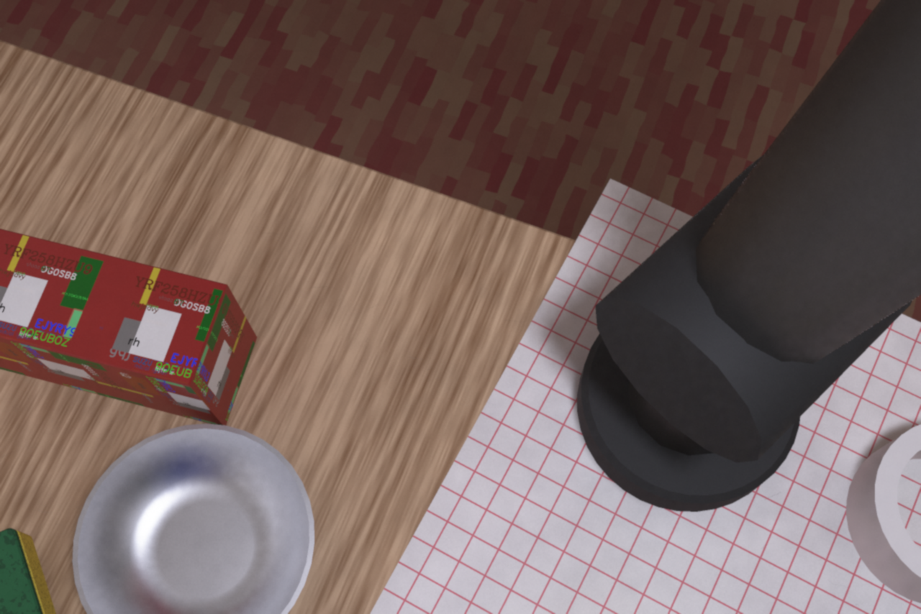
Question: i need the depth for the bowl at x=195, y=528
Give it in inches. Answer in a sentence.
Answer: The camera depth at the bowl at x=195, y=528 is 24.9 inches.

Question: Depth estimate for the surface at x=453, y=537, please. Give it in inches. Answer in a sentence.
Answer: From the lens, the surface at x=453, y=537 is about 24.9 inches away.

Question: What's the camera depth reading for the surface at x=524, y=496? Give it in inches. Answer in a sentence.
Answer: From where the picture was taken, the surface at x=524, y=496 is about 25.2 inches away.

Question: From where this photo was taken, how far away is the surface at x=559, y=247? Give it in inches. Answer in a sentence.
Answer: The surface at x=559, y=247 has a depth from the camera of 27.6 inches.

Question: Guess how far the surface at x=260, y=444 is from the lens. Give it in inches. Answer in a sentence.
Answer: By my estimate, the surface at x=260, y=444 is 24.4 inches from the camera.

Question: How far is the surface at x=213, y=395 from where the picture was taken? Give it in inches. Answer in a sentence.
Answer: The range from the camera to the surface at x=213, y=395 is 24.4 inches.

Question: Give me the depth of the surface at x=163, y=554. Give it in inches. Answer in a sentence.
Answer: Seen from the camera, the surface at x=163, y=554 lies at a depth of 24.7 inches.

